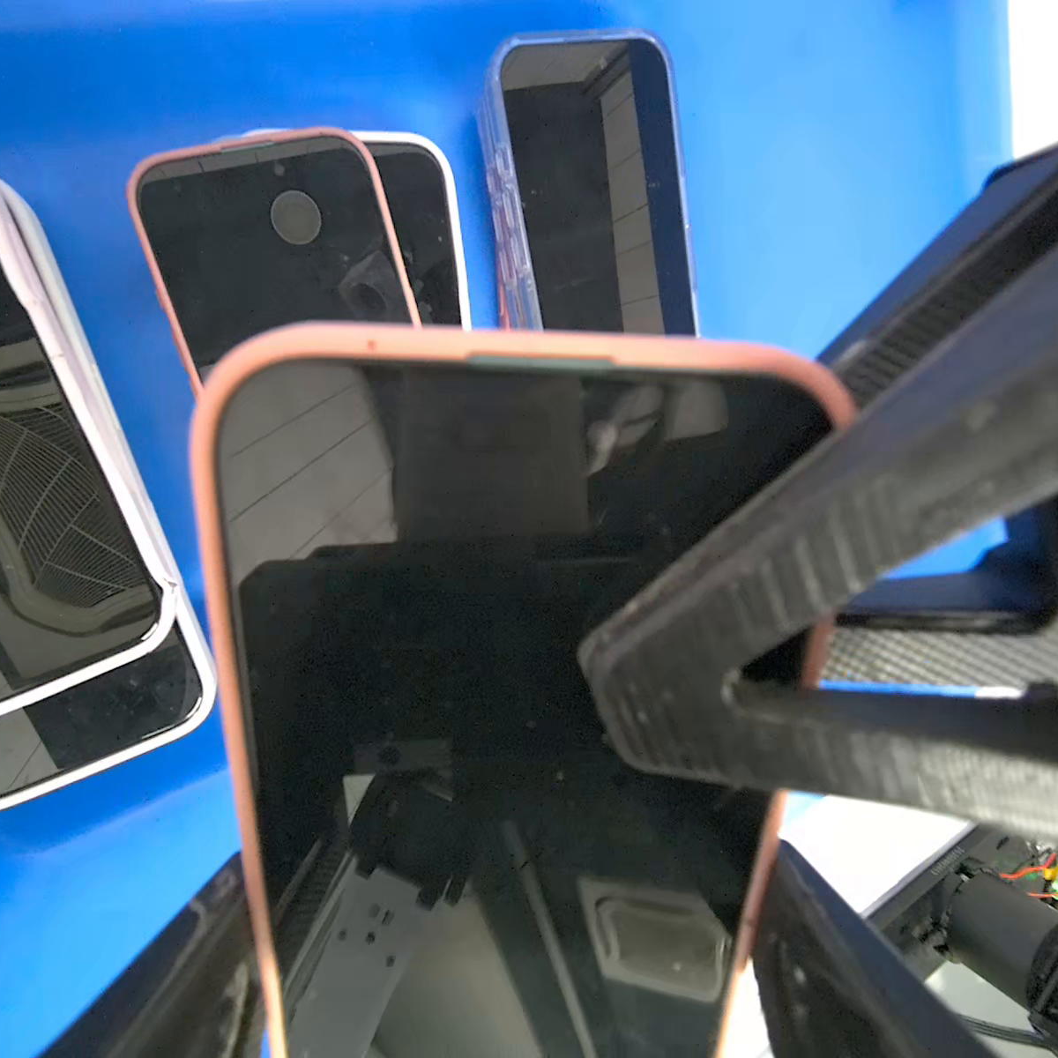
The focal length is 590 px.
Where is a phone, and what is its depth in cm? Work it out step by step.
Pixel: (257, 214)
Opposite edges: (154, 279), (388, 207)
Size in the image = √((388 - 154)² + (279 - 207)²) = 245 px
Real size ≈ 7.1 cm
Depth = focal length · real size / size in the image = 590 · 7.1 / 245 = 17.1 cm
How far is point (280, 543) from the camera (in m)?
0.072
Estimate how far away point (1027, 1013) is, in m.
0.393
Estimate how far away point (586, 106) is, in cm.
21.0
